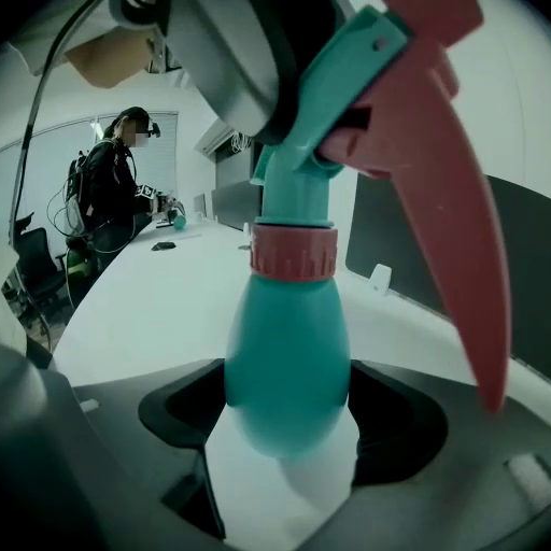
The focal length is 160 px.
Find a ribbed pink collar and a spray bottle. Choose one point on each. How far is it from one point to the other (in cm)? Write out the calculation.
Ribbed pink collar: pixel (294, 253), depth ≈ 6.5 cm
Spray bottle: pixel (286, 356), depth ≈ 6.7 cm
Difference across the image ≈ 4.5 cm
Depth difference = 6.7 − 6.5 = 0.2 cm
Straight-line distance = √(difference across the image² + depth difference²) = √(4.5² + 0.2²) = 4.5 cm
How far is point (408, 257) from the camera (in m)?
0.250
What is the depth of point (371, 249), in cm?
30.3
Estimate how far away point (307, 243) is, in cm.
6.5
